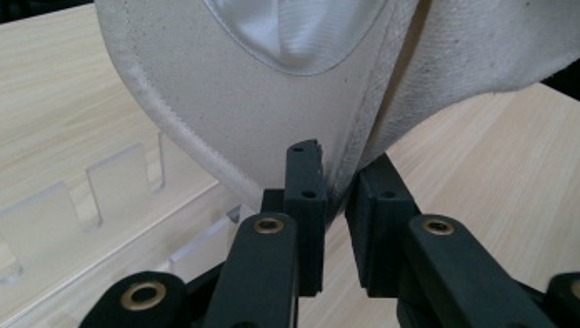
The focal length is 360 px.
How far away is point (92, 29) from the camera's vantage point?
14.64 inches

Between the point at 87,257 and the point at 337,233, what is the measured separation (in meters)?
0.149

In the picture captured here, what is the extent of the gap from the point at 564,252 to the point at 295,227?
0.272 meters

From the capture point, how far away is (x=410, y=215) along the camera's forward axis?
0.081 metres

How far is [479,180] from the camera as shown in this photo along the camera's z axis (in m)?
0.292

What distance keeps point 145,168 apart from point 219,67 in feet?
0.271

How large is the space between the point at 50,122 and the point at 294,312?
0.945 feet

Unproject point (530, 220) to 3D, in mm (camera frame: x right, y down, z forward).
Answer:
(187, 44, 268)

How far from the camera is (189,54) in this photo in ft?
0.486

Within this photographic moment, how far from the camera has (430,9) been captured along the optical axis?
70 millimetres

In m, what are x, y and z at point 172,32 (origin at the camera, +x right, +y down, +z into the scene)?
(-0.045, -0.051, 0.143)

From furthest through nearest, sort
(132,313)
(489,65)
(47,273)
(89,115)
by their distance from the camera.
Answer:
(89,115), (47,273), (489,65), (132,313)

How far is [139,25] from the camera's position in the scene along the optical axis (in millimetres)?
137

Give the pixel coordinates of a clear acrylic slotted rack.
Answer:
(57, 215)

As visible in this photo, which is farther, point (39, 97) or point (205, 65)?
point (39, 97)

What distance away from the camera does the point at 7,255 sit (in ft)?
0.543

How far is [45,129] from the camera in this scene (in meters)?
0.275

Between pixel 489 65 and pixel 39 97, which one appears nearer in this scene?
pixel 489 65
